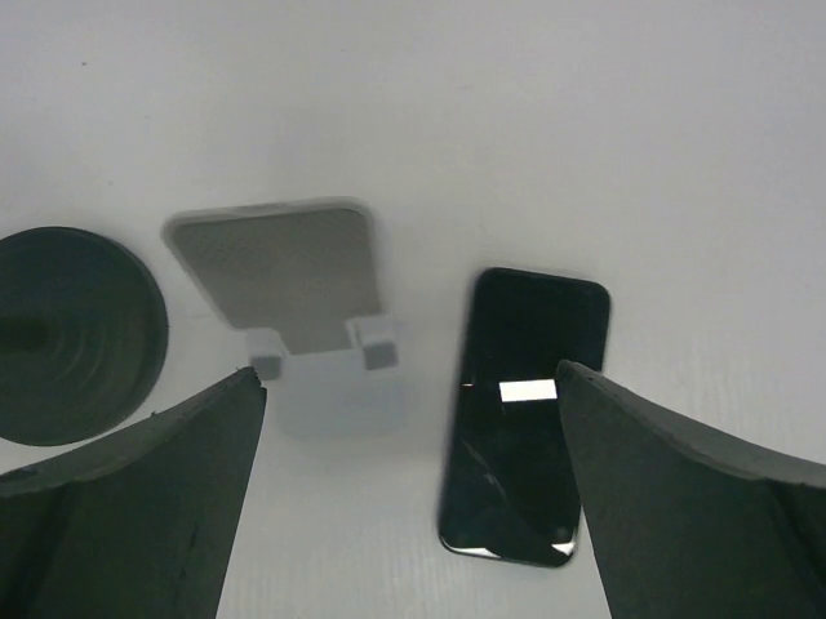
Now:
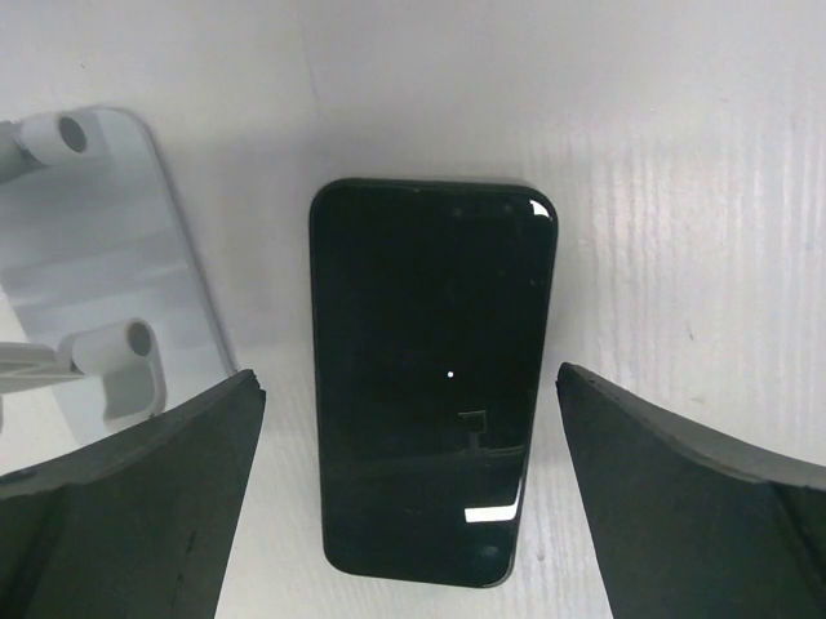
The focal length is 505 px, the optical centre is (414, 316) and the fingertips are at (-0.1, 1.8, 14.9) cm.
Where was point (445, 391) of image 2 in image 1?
[535, 414]
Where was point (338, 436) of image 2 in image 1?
[463, 442]
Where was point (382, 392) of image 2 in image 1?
[495, 412]
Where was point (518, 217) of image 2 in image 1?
[590, 296]
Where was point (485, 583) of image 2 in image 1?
[557, 561]
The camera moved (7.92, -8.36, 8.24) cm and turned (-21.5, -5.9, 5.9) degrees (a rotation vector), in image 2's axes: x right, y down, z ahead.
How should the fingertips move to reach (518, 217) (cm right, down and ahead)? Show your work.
Same point in image 1: (590, 296)
Lens distortion: small
With the camera's turn undone = (590, 296) rotated by (21.5, 5.9, -5.9) degrees = (659, 63)
Disparity in y = 63 - 217 = -154 px
Pixels from centre = 63 - 316 = -253 px
Depth = (focal length * move down - pixels from centre * move ahead) / disparity = (505 * (-8.36) - (-253) * 8.24) / (-154) = (-4221.8 - (-2084.72)) / (-154) = -2137.08 / (-154) = 13.9 cm
Right of the camera = (x - centre x) * depth / focal length = (518 - 414) * 13.9 / 505 = 2.9 cm
Down from the camera = (y - centre y) * depth / focal length = (217 - 316) * 13.9 / 505 = -2.7 cm
From the fingertips = (right, down, depth) - fingertips = (2.9, -2.7, 13.9) - (-0.1, 1.8, 14.9) = (3.0, -4.5, -1.0) cm
Between the fingers? no
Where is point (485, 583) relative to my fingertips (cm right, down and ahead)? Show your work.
Same point in image 1: (557, 561)
Lens distortion: small
With the camera's turn undone = (557, 561) rotated by (21.5, 5.9, -5.9) degrees = (613, 342)
Disparity in y = 342 - 583 = -241 px
Pixels from centre = 342 - 316 = 26 px
Depth = (focal length * move down - pixels from centre * move ahead) / disparity = (505 * (-8.36) - 26 * 8.24) / (-241) = (-4221.8 - 214.24) / (-241) = -4436.04 / (-241) = 18.4 cm
Right of the camera = (x - centre x) * depth / focal length = (485 - 414) * 18.4 / 505 = 2.6 cm
Down from the camera = (y - centre y) * depth / focal length = (583 - 316) * 18.4 / 505 = 9.7 cm
From the fingertips = (right, down, depth) - fingertips = (2.6, 9.7, 18.4) - (-0.1, 1.8, 14.9) = (2.7, 7.9, 3.5) cm
Between the fingers? no
